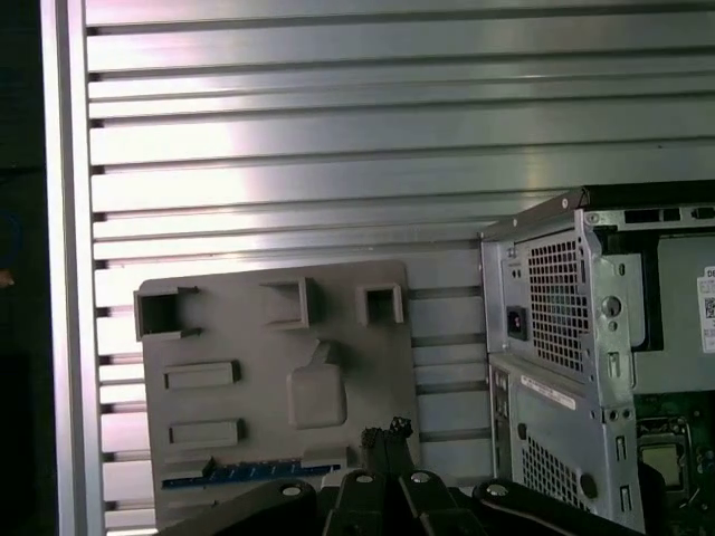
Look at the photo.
Range to point column 187, row 293 in inches? A rough figure will do. Digits only. -> 14
What is the distance between the camera and point column 245, row 377 in inches? A rough figure will do. Digits only. -> 14
What distance separates point column 57, row 251 from point column 88, row 450 in inches? A rough figure will do. Digits only. -> 7
How far off is point column 273, row 161 from whoever took this picture in inches? A rough figure will do. Digits only. -> 15
